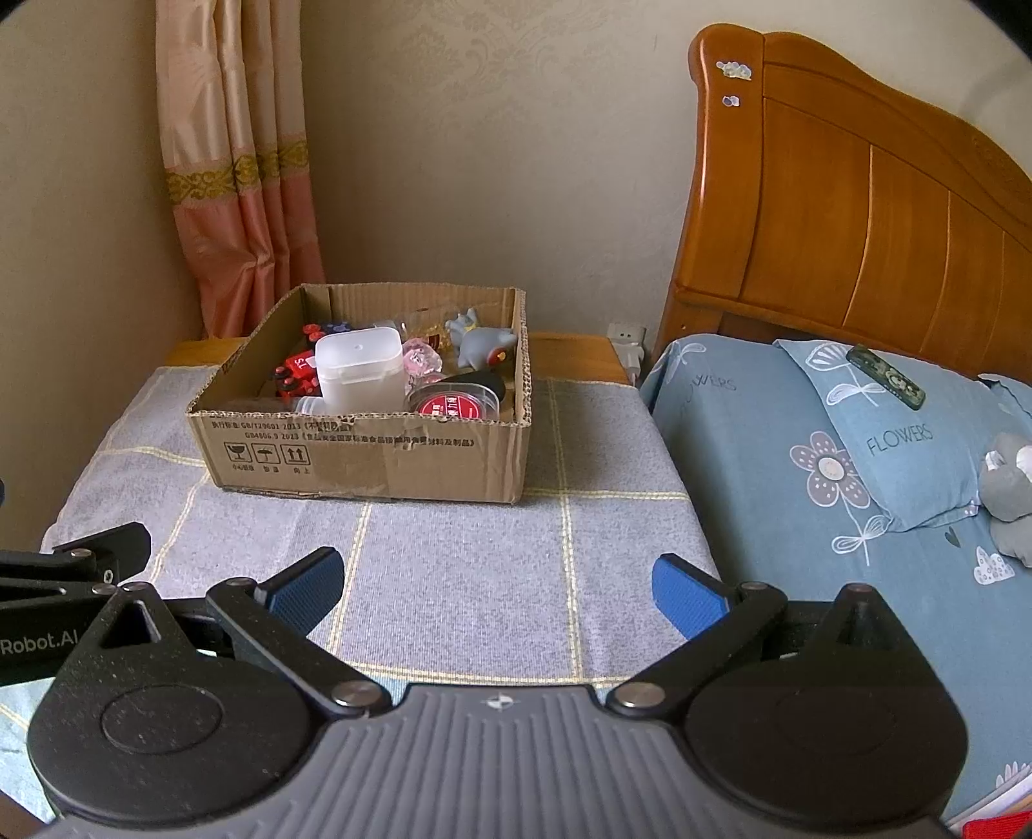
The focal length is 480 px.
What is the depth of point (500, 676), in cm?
25.8
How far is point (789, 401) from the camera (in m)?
0.677
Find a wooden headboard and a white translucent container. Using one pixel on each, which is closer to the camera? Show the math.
Wooden headboard: at (851, 211), depth ≈ 64.4 cm
White translucent container: at (360, 368), depth ≈ 32.9 cm
Depths: 32.9 < 64.4
Answer: white translucent container
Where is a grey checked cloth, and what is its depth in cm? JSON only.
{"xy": [539, 590], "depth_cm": 30.6}
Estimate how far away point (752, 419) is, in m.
0.638
